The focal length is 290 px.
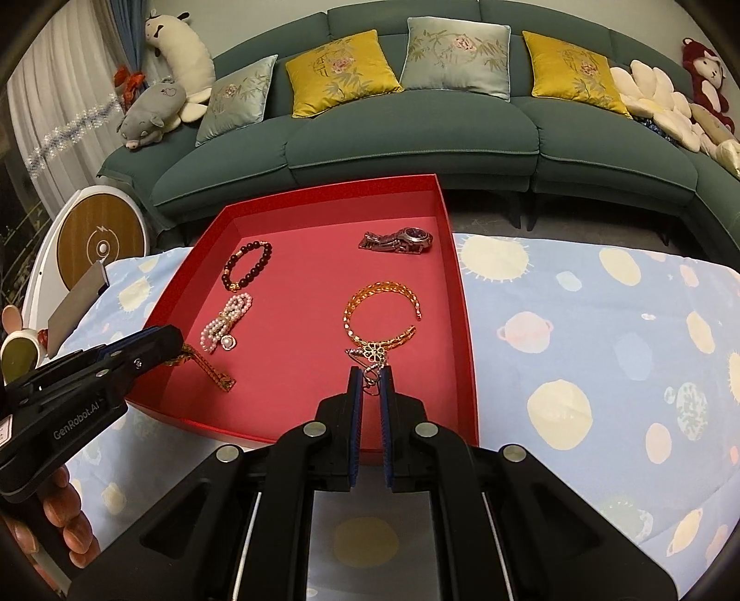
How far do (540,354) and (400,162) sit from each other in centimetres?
64.4

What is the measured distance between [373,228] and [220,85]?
1.380 m

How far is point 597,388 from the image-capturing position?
0.447 feet

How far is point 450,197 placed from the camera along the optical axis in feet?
3.337

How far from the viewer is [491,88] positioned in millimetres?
732

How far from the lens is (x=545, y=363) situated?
158 mm

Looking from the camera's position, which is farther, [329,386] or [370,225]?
[370,225]

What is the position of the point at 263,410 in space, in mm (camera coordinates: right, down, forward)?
(-72, 75, 173)

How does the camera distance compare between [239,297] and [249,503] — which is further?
[239,297]

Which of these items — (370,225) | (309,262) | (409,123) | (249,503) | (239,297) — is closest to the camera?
(249,503)

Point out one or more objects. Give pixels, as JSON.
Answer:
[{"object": "silver flower-charm chain", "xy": [370, 355]}]

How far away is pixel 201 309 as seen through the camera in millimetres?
251

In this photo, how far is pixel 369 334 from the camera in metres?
0.202

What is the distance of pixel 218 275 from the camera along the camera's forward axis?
0.922 feet

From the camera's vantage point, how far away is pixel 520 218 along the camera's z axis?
2.710ft

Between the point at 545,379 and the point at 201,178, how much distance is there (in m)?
1.072

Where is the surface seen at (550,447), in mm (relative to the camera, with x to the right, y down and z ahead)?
(103, 85, 124)

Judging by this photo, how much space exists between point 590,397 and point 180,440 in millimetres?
293
